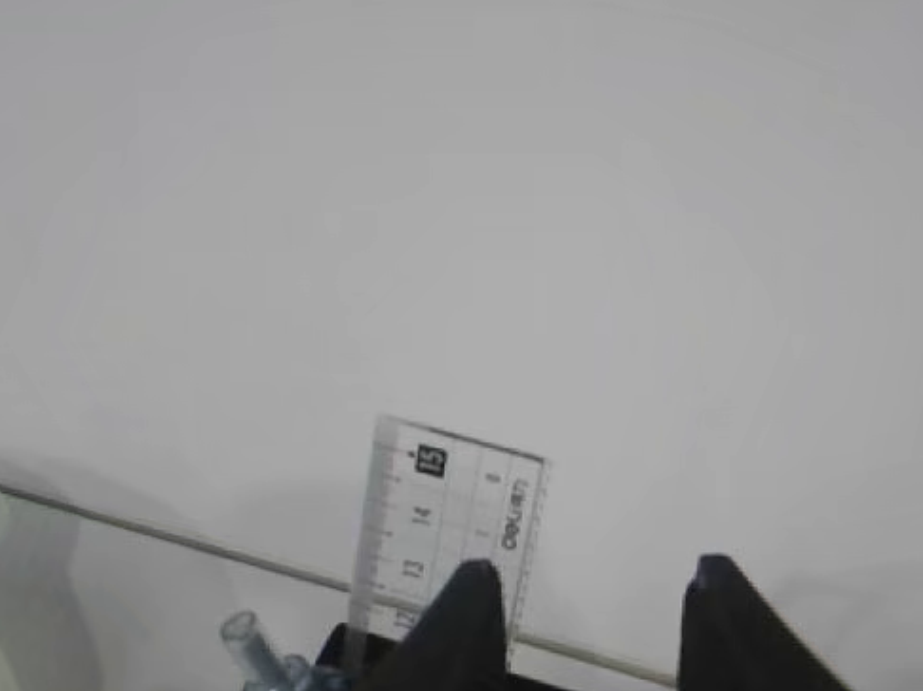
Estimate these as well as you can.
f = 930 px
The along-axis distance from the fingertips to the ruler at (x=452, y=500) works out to 3.2 cm.
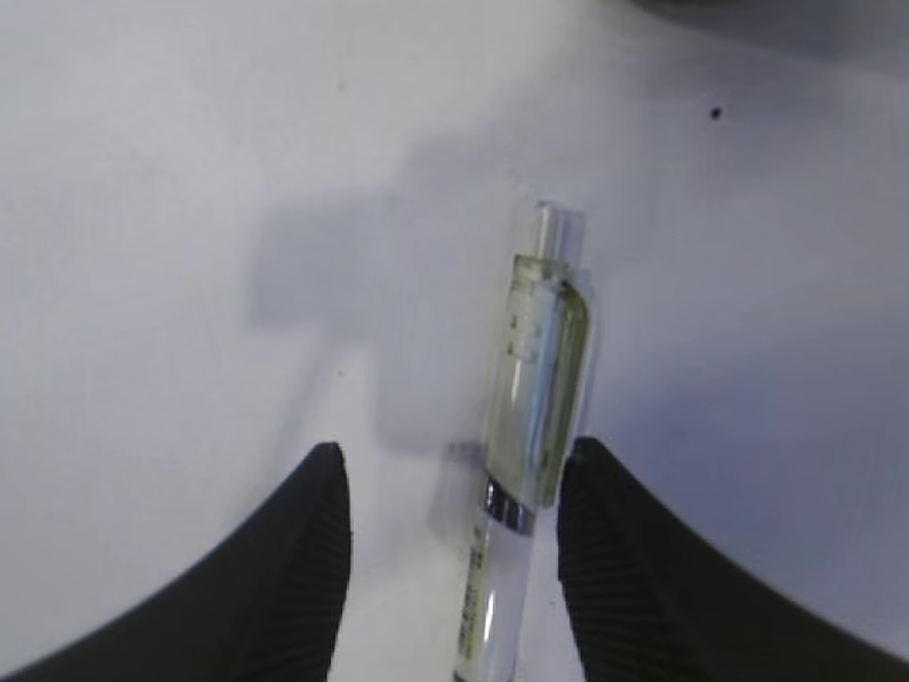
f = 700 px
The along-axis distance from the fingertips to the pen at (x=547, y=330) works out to 1.7 cm.
